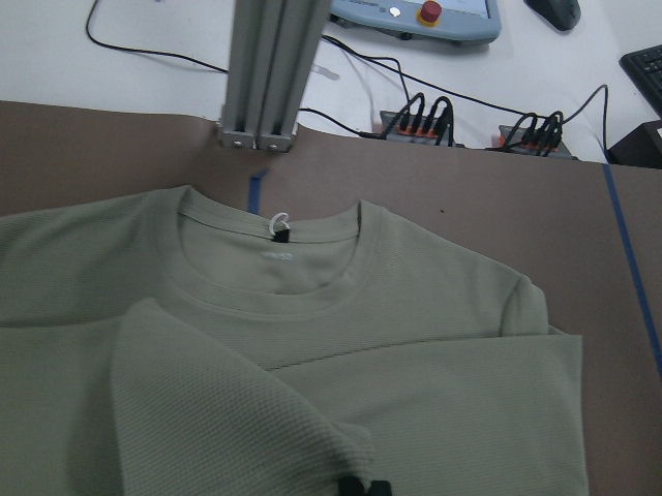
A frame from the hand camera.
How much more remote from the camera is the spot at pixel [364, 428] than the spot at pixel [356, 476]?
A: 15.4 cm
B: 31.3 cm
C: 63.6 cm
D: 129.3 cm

A: 15.4 cm

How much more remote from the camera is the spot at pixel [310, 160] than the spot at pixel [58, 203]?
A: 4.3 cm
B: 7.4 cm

B: 7.4 cm

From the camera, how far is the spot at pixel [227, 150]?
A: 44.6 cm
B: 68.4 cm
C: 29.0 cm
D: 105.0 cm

A: 44.6 cm

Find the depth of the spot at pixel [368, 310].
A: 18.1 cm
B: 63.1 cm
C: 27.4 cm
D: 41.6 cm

D: 41.6 cm

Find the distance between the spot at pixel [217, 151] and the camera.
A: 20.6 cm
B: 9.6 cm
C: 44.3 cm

C: 44.3 cm

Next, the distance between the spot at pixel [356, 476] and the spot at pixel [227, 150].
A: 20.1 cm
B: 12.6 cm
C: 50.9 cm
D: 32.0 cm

D: 32.0 cm

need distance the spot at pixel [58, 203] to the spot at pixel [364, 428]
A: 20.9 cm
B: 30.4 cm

B: 30.4 cm

